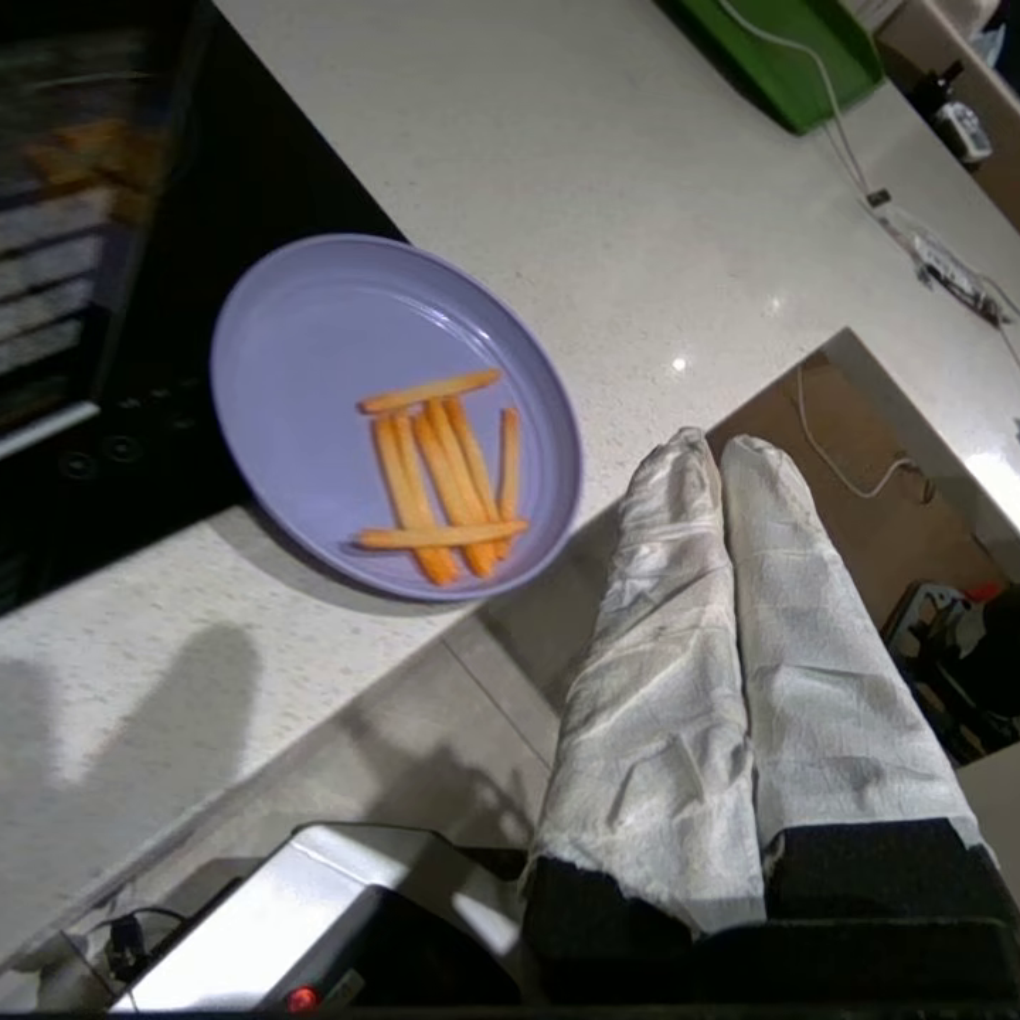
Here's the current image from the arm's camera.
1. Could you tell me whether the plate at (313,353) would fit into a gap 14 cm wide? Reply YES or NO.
NO
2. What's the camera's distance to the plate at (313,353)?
17.3 in.
